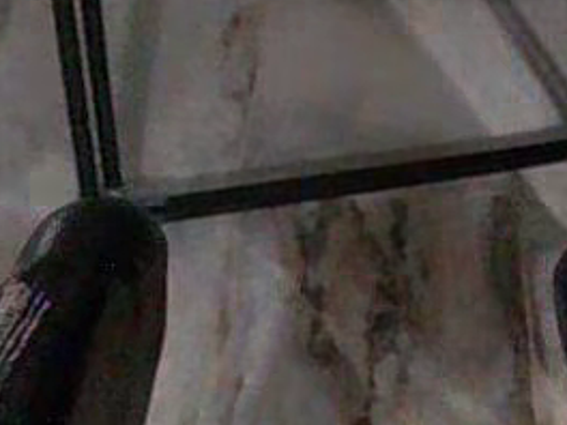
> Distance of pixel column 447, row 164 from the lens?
I'd say 861 mm.
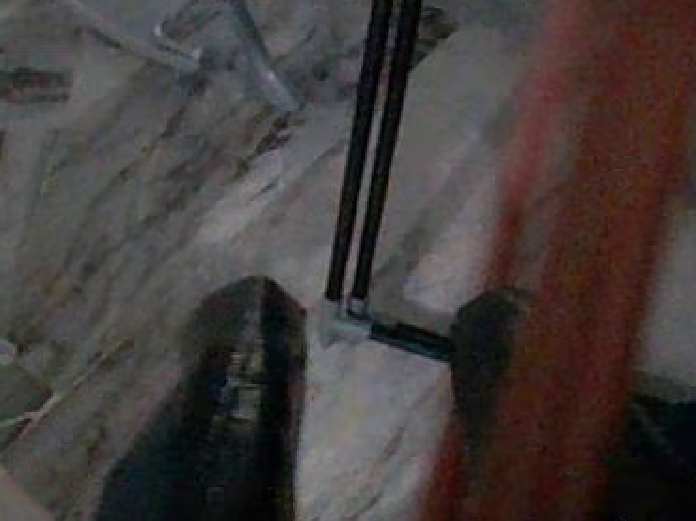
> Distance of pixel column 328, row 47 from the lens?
I'd say 1032 mm.
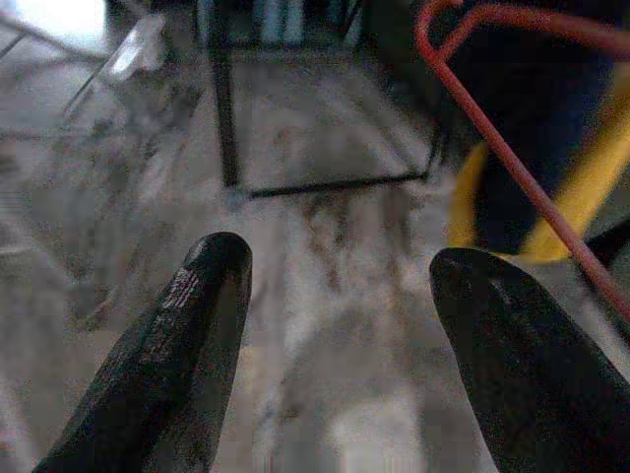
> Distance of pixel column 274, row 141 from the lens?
I'd say 1119 mm.
